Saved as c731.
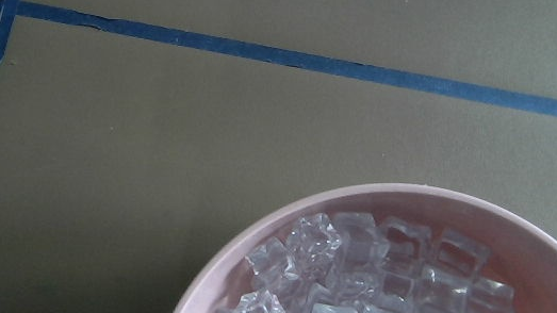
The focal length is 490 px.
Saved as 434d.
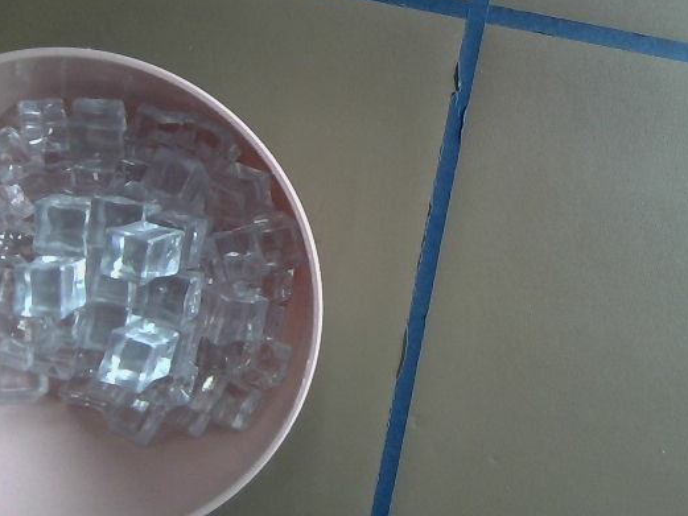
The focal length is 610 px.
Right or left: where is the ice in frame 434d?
left
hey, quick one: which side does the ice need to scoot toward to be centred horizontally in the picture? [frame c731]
left
